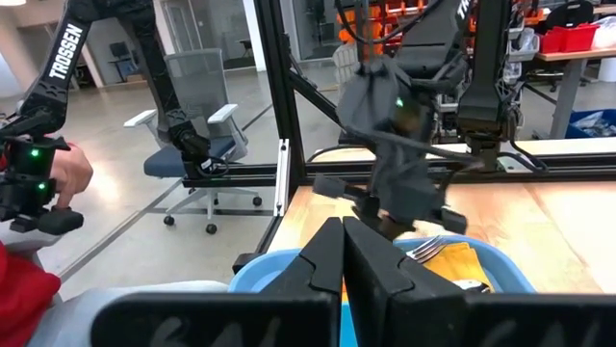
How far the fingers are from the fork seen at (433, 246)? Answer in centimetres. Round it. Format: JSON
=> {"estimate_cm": 36}
